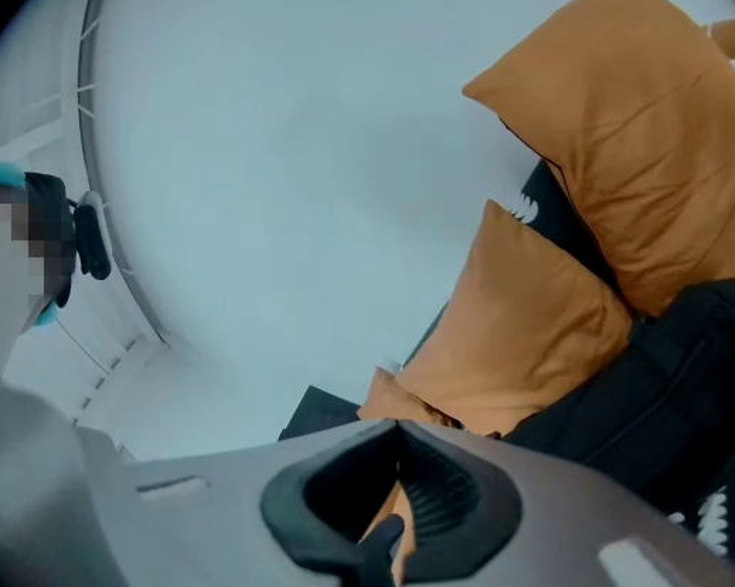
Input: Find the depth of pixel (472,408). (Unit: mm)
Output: ~438mm.
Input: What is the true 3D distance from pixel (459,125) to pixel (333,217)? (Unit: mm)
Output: ~376mm.
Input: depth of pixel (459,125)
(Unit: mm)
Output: ~352mm.
